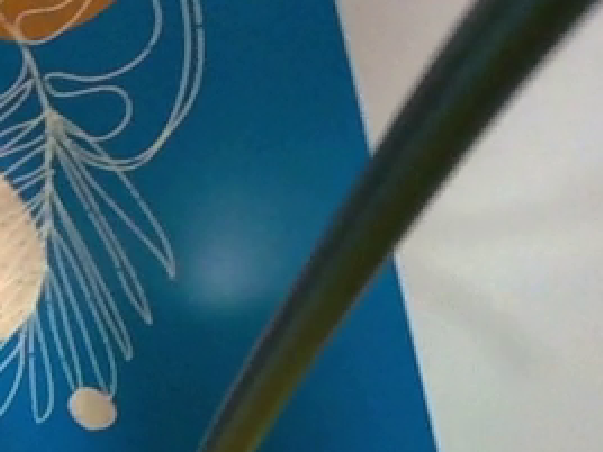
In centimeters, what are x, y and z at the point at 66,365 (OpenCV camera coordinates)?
(-16.1, 9.5, 58.6)

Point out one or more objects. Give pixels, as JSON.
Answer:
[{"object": "black cable", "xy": [397, 154]}]

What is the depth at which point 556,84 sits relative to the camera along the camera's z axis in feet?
1.49

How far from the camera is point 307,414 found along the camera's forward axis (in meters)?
0.56

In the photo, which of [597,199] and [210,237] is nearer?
[597,199]

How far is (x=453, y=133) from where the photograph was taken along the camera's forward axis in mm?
48

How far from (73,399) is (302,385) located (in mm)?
166

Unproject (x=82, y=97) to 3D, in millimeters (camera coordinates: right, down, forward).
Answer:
(-127, -74, 508)

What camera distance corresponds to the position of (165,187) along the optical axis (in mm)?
519

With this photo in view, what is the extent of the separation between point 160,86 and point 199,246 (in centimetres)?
9.7

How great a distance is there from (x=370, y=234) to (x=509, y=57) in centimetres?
1.2

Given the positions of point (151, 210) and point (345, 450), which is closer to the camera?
point (151, 210)

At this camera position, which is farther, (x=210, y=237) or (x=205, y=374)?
(x=205, y=374)

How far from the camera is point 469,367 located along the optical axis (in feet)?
1.72

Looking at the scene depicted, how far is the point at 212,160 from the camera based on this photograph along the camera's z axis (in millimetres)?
506

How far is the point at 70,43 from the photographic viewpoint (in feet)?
1.63

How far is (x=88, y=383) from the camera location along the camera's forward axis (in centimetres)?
58.7

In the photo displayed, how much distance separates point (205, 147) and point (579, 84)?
0.19m
